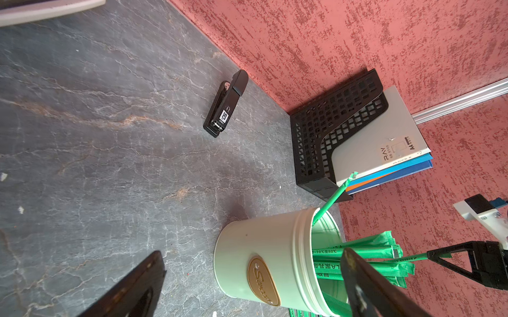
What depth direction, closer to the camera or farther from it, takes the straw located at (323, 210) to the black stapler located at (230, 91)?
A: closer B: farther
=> B
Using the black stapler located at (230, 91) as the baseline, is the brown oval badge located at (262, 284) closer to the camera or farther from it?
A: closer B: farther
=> A
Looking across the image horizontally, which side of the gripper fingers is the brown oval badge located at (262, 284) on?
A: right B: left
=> A
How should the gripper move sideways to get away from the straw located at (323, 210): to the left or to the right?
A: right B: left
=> B
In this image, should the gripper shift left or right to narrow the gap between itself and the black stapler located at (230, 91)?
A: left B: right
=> A
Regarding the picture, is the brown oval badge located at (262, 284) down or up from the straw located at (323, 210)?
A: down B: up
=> A
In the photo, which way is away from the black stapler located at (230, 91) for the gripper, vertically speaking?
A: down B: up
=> A
